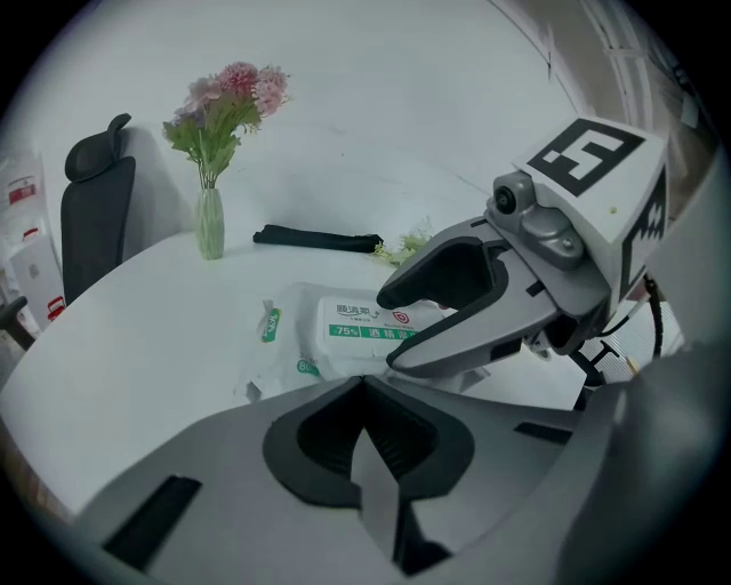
Q: Pick the farther one: the point at (x=507, y=246) or the point at (x=366, y=242).
A: point at (x=366, y=242)
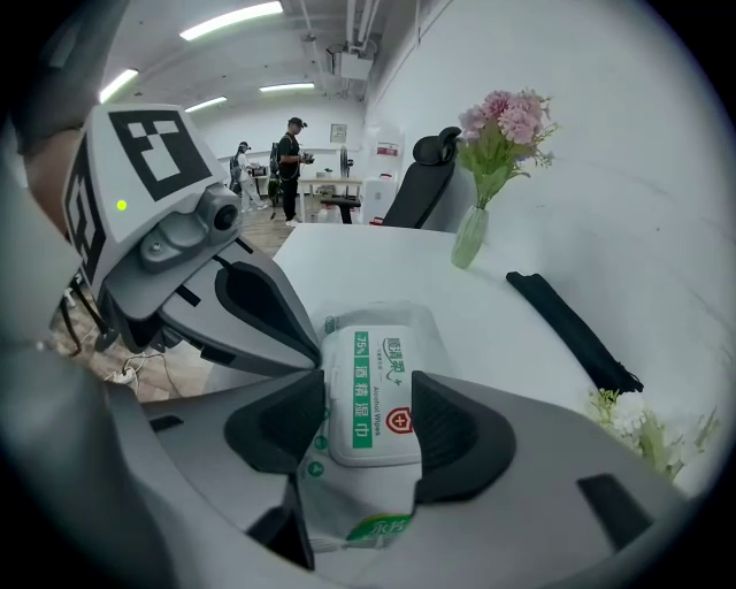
Q: Pick the farther one: the point at (x=510, y=350) or the point at (x=296, y=219).
A: point at (x=296, y=219)
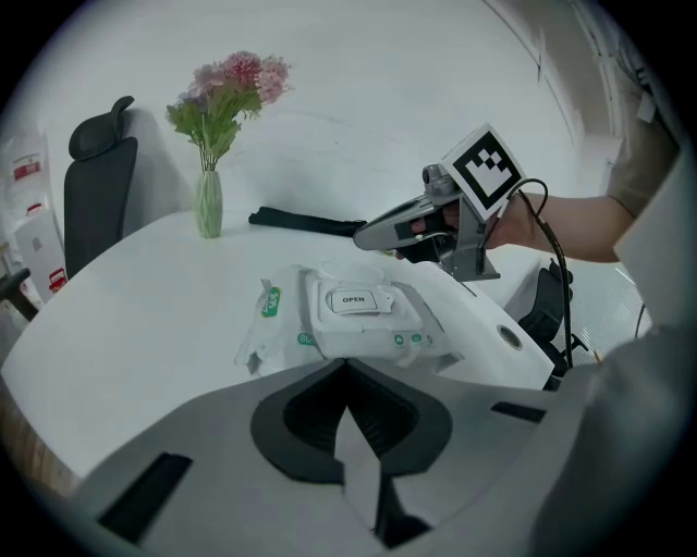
Q: Pick the farther one: the point at (x=389, y=200) or the point at (x=387, y=265).
A: point at (x=389, y=200)
